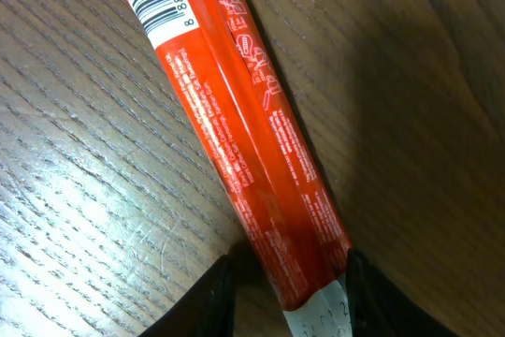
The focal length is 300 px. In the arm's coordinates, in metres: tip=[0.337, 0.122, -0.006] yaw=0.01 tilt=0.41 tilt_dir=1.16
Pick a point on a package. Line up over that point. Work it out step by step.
Package: at (202, 32)
Where the gripper would land: (281, 278)
Error right in the image ≈ -0.023 m
Error up in the image ≈ 0.071 m
Image right, in the arm's axes = (cos(yaw), sin(yaw)) = (cos(0.01), sin(0.01)) = (1.000, 0.010)
Image up, in the arm's axes = (-sin(yaw), cos(yaw)) = (-0.010, 1.000)
Move = error right × image right + error up × image up = -0.023 × (1.000, 0.010) + 0.071 × (-0.010, 1.000) = (-0.024, 0.071) m
Target = tip + move = (0.337, 0.122) + (-0.024, 0.071) = (0.313, 0.193) m
Distance to move = √((-0.024)² + 0.071²) = 0.075 m
Lined up before moving (within 0.02 m)? 0.075 ≥ 0.02, so no
